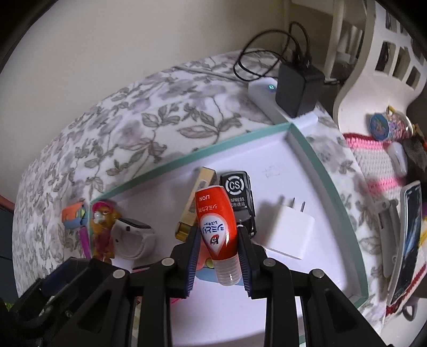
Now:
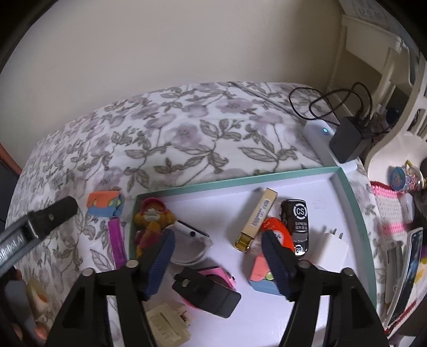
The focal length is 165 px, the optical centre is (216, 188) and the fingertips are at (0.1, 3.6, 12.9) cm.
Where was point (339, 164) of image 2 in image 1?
[290, 119]
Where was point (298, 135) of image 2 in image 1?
[242, 100]
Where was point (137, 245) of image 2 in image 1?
[94, 247]
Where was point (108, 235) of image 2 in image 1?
[81, 243]
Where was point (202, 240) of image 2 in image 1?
[139, 234]
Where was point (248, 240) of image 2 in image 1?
[187, 228]
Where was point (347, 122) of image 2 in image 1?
[286, 69]
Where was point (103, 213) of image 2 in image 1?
[74, 225]
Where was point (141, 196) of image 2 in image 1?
[92, 202]
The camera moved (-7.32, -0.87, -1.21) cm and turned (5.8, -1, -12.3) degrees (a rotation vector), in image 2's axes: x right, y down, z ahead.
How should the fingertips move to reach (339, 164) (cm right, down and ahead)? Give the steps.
Match in image 1: (290, 119)
Lens distortion: too large to triangulate
Depth by eye ~ 19.2 cm
Right of the camera ~ 18.1 cm
Down from the camera ~ -3.6 cm
Offset = (right, down, depth) - fingertips = (18.1, -3.6, 19.2) - (0.1, 3.6, 12.9) = (18.0, -7.2, 6.3) cm
Would the fingertips close on that exact spot? no
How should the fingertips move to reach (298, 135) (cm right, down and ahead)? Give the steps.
Match in image 1: (242, 100)
Lens distortion: too large to triangulate
Depth by eye ~ 25.6 cm
Right of the camera ~ 14.5 cm
Down from the camera ~ -9.3 cm
Offset = (right, down, depth) - fingertips = (14.5, -9.3, 25.6) - (0.1, 3.6, 12.9) = (14.4, -12.9, 12.7) cm
Would the fingertips close on that exact spot? no
